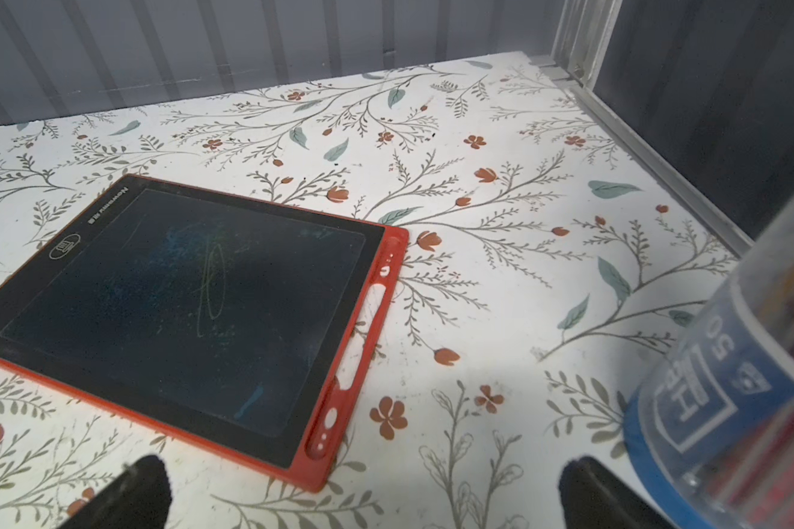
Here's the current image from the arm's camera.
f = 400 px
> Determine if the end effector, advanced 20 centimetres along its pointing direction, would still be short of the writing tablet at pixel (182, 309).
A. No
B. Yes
A. No
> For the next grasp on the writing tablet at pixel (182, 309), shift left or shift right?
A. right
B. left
B. left
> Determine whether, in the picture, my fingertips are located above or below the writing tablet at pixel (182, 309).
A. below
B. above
A. below
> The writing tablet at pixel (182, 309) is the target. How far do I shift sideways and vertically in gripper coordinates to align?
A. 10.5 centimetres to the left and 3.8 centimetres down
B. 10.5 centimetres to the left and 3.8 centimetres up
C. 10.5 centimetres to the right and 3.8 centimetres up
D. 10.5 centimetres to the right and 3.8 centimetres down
A. 10.5 centimetres to the left and 3.8 centimetres down
